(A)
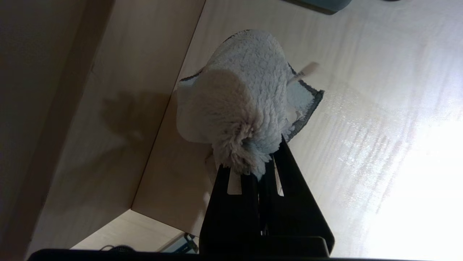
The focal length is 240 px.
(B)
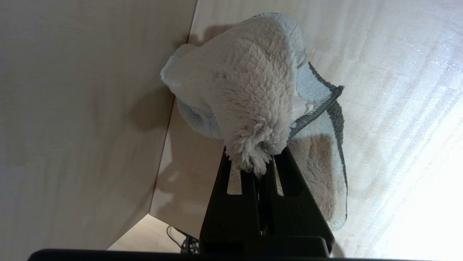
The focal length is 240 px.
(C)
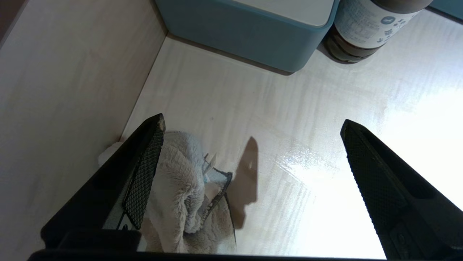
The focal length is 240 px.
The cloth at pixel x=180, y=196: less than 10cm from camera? no
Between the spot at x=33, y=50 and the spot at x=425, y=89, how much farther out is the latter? 14.4cm
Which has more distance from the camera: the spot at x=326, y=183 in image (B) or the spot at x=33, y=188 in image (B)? the spot at x=326, y=183 in image (B)
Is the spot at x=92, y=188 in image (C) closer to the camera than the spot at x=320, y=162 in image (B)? yes
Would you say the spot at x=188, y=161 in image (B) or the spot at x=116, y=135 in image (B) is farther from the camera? the spot at x=188, y=161 in image (B)
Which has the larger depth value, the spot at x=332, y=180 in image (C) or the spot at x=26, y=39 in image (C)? the spot at x=332, y=180 in image (C)
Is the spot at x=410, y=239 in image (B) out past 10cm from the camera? yes
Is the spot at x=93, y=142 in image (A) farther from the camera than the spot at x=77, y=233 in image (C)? yes
